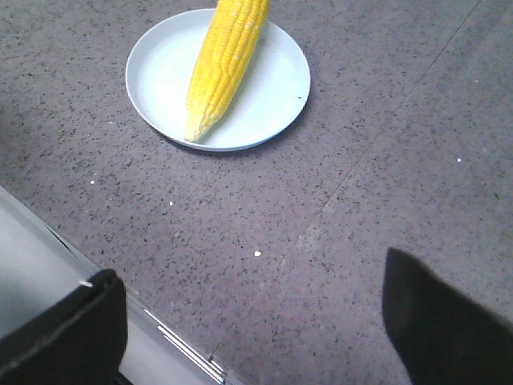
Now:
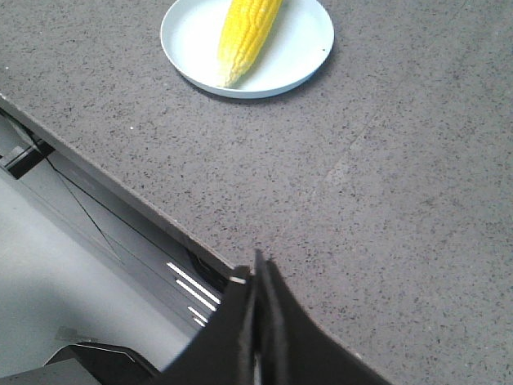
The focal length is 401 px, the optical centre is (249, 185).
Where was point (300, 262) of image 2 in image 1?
[266, 341]
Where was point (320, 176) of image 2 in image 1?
[291, 243]
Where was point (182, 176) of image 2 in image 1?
[145, 240]
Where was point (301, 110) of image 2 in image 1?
[274, 165]
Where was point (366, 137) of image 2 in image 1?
[339, 198]
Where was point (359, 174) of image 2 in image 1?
[330, 240]
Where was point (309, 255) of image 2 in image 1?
[275, 333]
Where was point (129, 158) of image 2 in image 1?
[88, 218]
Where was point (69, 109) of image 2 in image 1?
[24, 158]
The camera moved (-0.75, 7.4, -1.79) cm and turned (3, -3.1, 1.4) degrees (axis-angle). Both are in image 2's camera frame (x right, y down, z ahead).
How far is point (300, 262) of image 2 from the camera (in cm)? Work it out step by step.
Match in image 1: (266, 341)
Lens distortion: small
With the camera's turn undone = (266, 341) rotated by (-3, 3.1, -1.4) degrees = (293, 366)
Shift in y = 366 - 262 = 104 px
Pixels from centre = 366 - 185 = 181 px
Depth = (focal length * move down - pixels from centre * move ahead) / shift = (401 * 7.4 - 181 * (-1.79)) / 104 = (2967.4 - (-323.99)) / 104 = 3291.39 / 104 = 31.6 cm
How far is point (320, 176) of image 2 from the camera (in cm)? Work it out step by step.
Match in image 1: (291, 243)
Lens distortion: small
With the camera's turn undone = (291, 243) rotated by (-3, 3.1, -1.4) degrees = (315, 264)
Shift in y = 264 - 176 = 88 px
Pixels from centre = 264 - 185 = 79 px
Depth = (focal length * move down - pixels from centre * move ahead) / shift = (401 * 7.4 - 79 * (-1.79)) / 88 = (2967.4 - (-141.41)) / 88 = 3108.81 / 88 = 35.3 cm
